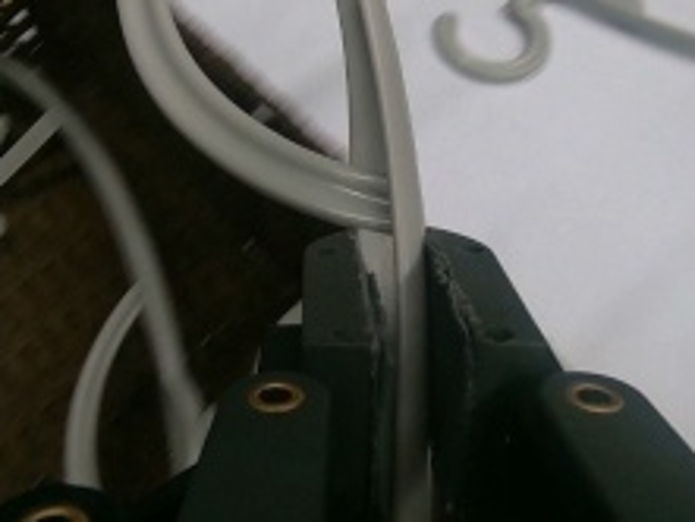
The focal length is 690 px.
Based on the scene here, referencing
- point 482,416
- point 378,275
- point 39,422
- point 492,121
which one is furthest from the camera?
point 492,121

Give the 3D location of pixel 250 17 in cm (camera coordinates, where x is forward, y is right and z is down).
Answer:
(38.8, -5.6, -14.0)

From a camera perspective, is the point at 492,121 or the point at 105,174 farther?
the point at 492,121

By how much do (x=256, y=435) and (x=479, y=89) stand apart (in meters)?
0.34

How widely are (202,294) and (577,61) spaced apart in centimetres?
25.3

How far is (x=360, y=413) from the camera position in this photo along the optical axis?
7.9cm

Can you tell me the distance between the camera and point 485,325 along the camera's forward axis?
8.1 cm

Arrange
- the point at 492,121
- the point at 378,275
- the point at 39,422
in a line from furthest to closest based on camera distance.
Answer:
the point at 492,121 → the point at 39,422 → the point at 378,275

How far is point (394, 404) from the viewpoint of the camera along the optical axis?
9.4 centimetres

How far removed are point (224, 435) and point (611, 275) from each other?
0.986 feet

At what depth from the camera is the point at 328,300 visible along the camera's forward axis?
0.283ft

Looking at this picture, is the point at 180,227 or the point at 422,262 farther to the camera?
the point at 180,227

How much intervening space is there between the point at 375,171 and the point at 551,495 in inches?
2.27

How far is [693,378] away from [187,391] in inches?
8.82

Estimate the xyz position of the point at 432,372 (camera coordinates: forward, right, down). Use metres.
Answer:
(0.092, 0.011, 0.015)

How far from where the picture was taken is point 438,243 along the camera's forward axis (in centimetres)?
10.0

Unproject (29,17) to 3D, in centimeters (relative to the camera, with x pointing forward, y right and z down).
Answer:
(33.5, -15.9, -12.2)

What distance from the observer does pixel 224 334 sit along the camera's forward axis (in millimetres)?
293

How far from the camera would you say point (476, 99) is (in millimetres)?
374

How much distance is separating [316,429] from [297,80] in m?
0.33

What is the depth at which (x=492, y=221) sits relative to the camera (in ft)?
1.11

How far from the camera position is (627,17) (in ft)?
1.34

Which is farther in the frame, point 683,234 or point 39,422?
point 683,234
